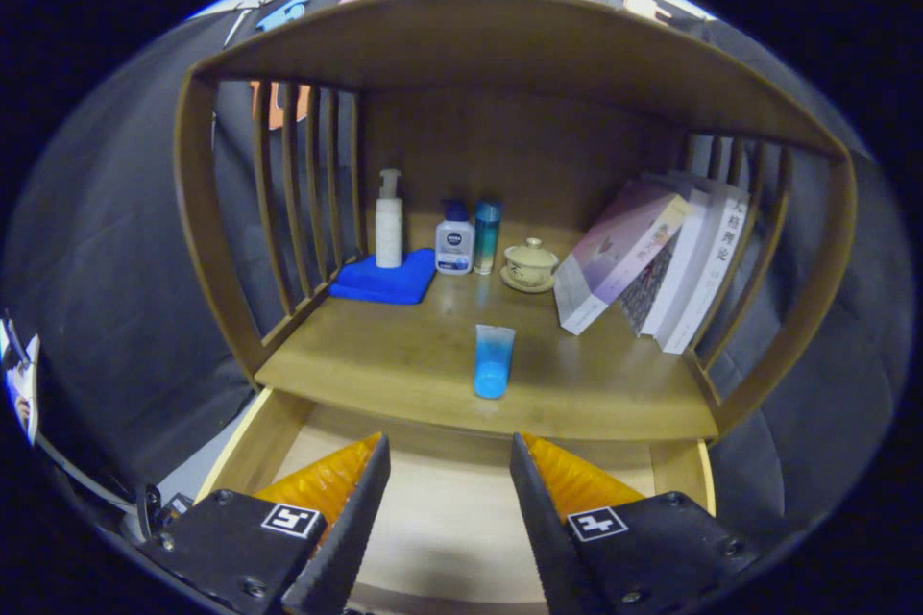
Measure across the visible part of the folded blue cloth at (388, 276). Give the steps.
Real size ≈ 14.2 cm
Opposite edges: (338, 276), (432, 276)
Apparent size = 432 - 338 = 94 px
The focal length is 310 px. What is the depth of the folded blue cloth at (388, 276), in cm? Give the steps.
Depth = focal length × real size / apparent size = 310 × 14.2 / 94 = 46.8 cm
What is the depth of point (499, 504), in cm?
29.2
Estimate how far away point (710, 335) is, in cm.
29.9
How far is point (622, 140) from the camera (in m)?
0.349
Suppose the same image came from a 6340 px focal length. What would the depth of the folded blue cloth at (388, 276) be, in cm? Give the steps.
Depth = focal length × real size / apparent size = 6340 × 14.2 / 94 = 957.7 cm
